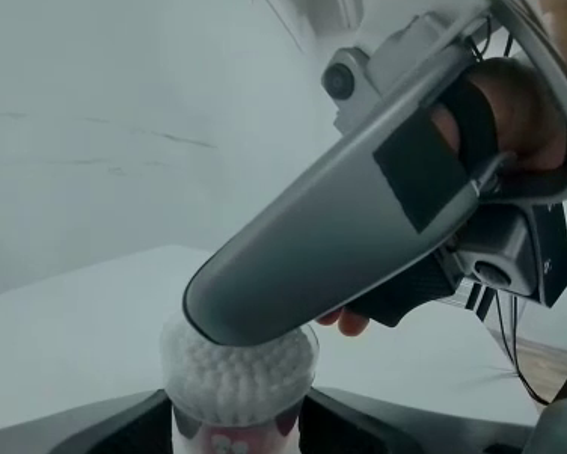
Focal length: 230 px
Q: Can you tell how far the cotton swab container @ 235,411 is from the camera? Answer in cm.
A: Its depth is about 5.1 cm.
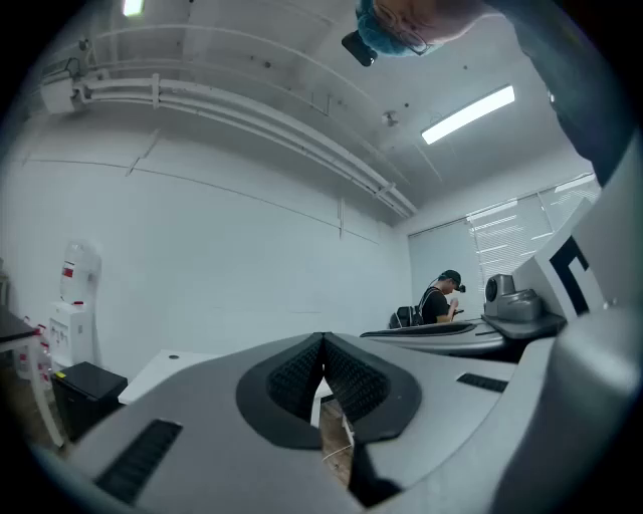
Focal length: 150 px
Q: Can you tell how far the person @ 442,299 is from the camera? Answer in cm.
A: Its depth is about 110.9 cm.
